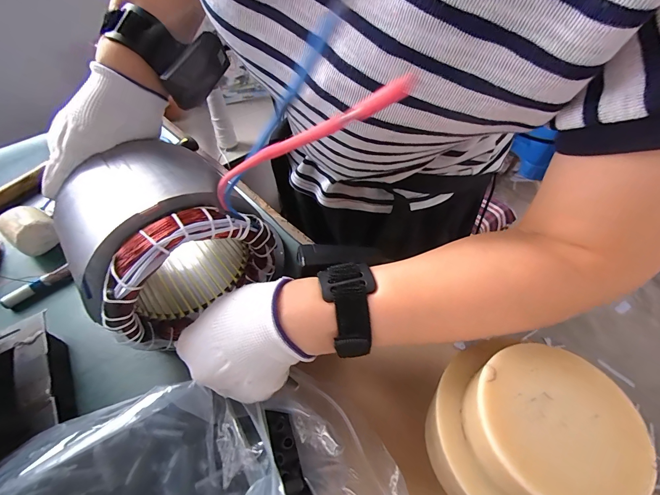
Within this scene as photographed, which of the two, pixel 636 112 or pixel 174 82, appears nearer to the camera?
pixel 636 112

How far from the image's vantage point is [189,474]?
216 millimetres

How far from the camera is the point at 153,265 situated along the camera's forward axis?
0.697ft

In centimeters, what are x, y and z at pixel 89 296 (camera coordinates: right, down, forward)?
(-17.5, 3.5, 22.9)

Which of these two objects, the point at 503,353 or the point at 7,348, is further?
the point at 7,348

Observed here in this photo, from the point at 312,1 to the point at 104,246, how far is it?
0.658 ft

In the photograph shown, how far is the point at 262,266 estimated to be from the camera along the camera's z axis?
0.308m

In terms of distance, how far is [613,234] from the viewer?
16.2 centimetres

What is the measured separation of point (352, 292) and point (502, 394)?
0.332 ft

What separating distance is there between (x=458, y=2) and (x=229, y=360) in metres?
0.235

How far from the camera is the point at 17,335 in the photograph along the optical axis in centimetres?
31.1

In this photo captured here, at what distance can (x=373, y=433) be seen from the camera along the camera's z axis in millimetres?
241

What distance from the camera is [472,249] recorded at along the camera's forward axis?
0.199m

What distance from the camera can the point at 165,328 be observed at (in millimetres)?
286

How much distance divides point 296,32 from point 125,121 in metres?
0.183

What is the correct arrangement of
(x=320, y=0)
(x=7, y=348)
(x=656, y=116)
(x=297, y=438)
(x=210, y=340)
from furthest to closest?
(x=7, y=348) → (x=297, y=438) → (x=210, y=340) → (x=320, y=0) → (x=656, y=116)

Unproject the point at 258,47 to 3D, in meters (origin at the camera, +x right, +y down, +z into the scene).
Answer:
(-0.046, -0.129, 0.203)

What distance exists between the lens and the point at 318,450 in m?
0.231

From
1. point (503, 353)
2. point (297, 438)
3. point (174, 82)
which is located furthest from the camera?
point (174, 82)

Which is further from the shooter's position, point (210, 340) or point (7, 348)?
point (7, 348)

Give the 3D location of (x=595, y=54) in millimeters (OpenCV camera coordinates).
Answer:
(106, -77, 125)

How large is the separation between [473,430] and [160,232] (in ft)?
0.787

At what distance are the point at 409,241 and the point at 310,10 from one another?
29.9 cm
